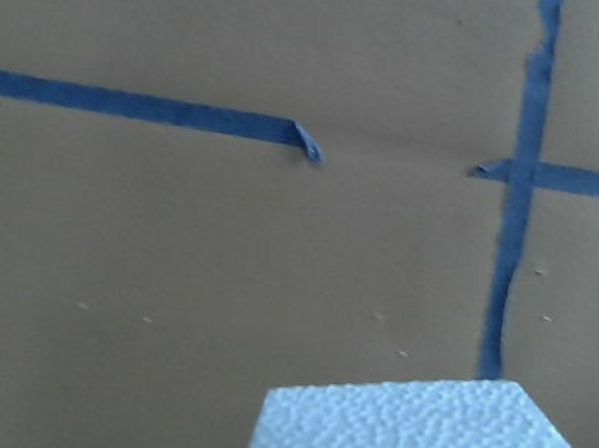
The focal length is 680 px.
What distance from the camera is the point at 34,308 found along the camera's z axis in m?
0.278

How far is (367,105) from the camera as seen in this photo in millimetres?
260

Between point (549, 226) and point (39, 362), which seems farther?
point (39, 362)

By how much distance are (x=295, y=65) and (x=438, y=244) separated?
89 mm

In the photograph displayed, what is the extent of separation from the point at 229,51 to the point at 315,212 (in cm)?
7.1

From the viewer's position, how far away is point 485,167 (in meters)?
0.258

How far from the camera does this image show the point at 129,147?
0.270 metres

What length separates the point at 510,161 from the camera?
10.13 inches

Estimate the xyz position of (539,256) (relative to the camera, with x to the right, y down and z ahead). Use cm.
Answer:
(9.2, 1.3, 26.0)

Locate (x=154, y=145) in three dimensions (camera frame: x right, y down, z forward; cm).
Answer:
(-5.6, -3.1, 26.9)

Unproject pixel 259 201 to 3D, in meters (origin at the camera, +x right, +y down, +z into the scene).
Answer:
(-0.015, -0.009, 0.267)

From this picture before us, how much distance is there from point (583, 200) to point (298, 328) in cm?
12.1

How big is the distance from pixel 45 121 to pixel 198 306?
0.307 ft

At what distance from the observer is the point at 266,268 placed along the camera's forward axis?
269mm

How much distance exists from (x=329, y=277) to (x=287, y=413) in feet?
0.483

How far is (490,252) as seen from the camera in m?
0.261

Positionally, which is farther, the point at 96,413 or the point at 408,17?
the point at 96,413

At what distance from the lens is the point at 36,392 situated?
281 millimetres

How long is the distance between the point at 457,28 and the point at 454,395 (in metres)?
0.172

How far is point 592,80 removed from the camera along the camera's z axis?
252 millimetres
